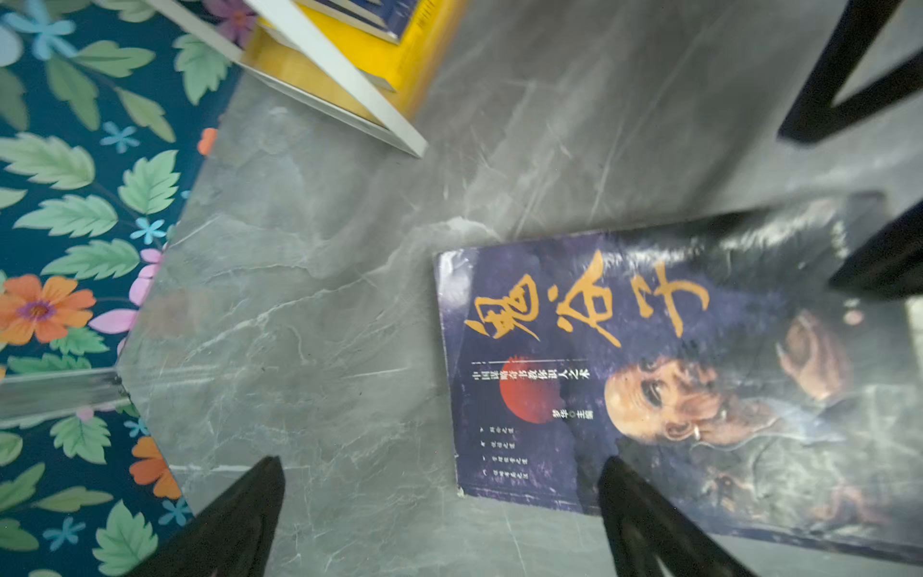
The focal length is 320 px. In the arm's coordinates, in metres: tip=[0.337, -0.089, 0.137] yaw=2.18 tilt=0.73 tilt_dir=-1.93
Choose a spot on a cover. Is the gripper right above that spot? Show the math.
Cover: pixel (671, 347)
Spot straight below the gripper: (524, 401)
Offset right in the picture: about 0.076 m
Offset up in the picture: about 0.032 m
Picture right, in the arm's axes = (cos(yaw), sin(yaw)) = (cos(2.18), sin(2.18)) = (-0.572, 0.820)
Picture up, in the arm's axes = (-sin(yaw), cos(yaw)) = (-0.820, -0.572)
Move = offset right * picture right + offset up * picture up = 0.076 * (-0.572, 0.820) + 0.032 * (-0.820, -0.572) = (-0.070, 0.044) m
New position = tip + move = (0.337, -0.089) + (-0.070, 0.044) = (0.267, -0.045) m
Length of the move = sqrt((-0.070)^2 + 0.044^2) = 0.083 m
Lined up (within 0.02 m)? 0.083 >= 0.02, so no
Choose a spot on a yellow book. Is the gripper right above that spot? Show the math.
Yellow book: pixel (270, 58)
Spot straight below the gripper: (524, 401)
Offset right in the picture: about -0.196 m
Offset up in the picture: about 0.256 m
Picture right, in the arm's axes = (cos(yaw), sin(yaw)) = (cos(2.18), sin(2.18)) = (-0.572, 0.820)
Picture up, in the arm's axes = (-sin(yaw), cos(yaw)) = (-0.820, -0.572)
Move = offset right * picture right + offset up * picture up = -0.196 * (-0.572, 0.820) + 0.256 * (-0.820, -0.572) = (-0.098, -0.307) m
New position = tip + move = (0.337, -0.089) + (-0.098, -0.307) = (0.239, -0.396) m
Length of the move = sqrt((-0.098)^2 + (-0.307)^2) = 0.322 m
Lined up (within 0.02 m)? 0.322 >= 0.02, so no
